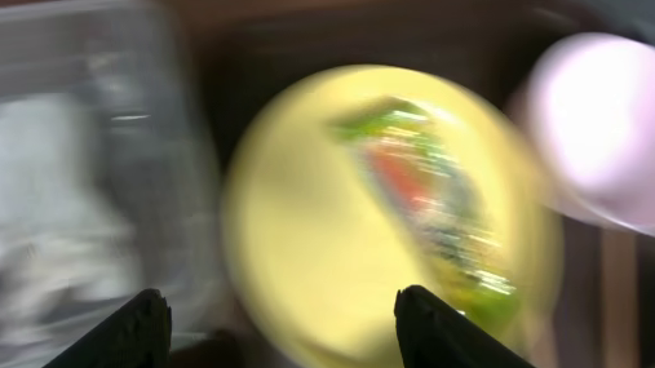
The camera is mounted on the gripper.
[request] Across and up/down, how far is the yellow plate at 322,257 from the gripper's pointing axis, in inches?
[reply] Shift 1.0 in right and 3.4 in down.
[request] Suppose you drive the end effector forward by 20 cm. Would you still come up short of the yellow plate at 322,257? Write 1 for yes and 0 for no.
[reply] 0
